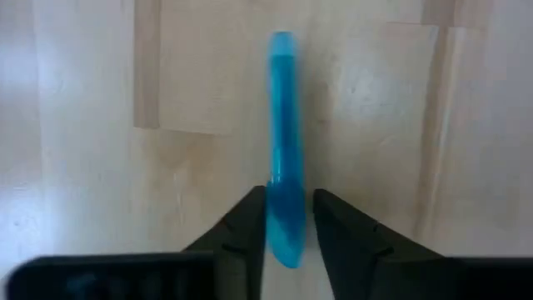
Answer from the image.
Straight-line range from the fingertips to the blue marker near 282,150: 1.2 inches.
